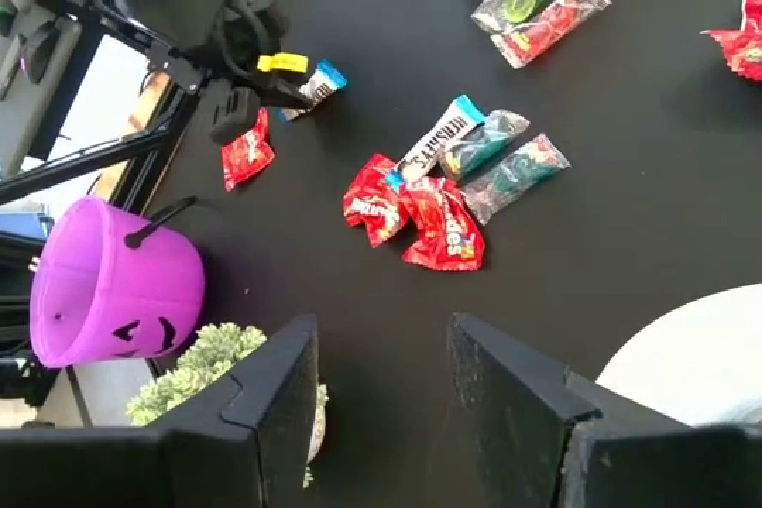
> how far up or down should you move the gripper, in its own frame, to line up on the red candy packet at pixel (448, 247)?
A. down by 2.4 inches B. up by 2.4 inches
A
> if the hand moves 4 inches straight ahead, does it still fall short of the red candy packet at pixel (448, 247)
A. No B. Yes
B
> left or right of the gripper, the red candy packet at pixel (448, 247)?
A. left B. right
B
